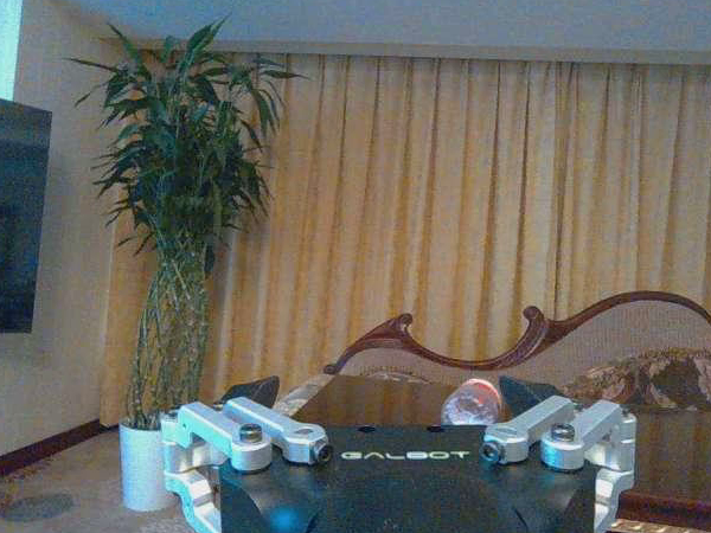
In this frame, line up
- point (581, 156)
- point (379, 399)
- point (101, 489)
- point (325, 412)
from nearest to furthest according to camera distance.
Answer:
point (325, 412) → point (379, 399) → point (101, 489) → point (581, 156)

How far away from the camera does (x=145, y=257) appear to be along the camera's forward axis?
280.3 cm

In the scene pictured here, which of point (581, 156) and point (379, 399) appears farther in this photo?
point (581, 156)

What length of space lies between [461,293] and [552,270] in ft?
1.68

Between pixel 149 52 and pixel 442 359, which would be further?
pixel 149 52

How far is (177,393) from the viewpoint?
2.15 metres

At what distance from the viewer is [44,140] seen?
2032 millimetres

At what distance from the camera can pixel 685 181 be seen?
2.51 metres

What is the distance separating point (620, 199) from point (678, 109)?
0.59 meters

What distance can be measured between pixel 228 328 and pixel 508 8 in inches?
86.24

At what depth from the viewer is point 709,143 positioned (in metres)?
2.50

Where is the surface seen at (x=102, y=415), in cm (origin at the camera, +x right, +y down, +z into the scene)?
(-151.9, 89.5, 280.7)

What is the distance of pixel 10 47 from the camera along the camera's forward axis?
2.15 meters

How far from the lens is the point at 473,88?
2.68 meters

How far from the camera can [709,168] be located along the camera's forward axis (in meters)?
2.49

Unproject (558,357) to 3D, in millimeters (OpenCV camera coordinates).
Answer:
(877, 391, 1975)

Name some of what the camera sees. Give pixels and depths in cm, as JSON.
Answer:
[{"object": "bottle", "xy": [471, 400], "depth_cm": 55.5}]

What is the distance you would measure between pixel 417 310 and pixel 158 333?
132.9 centimetres
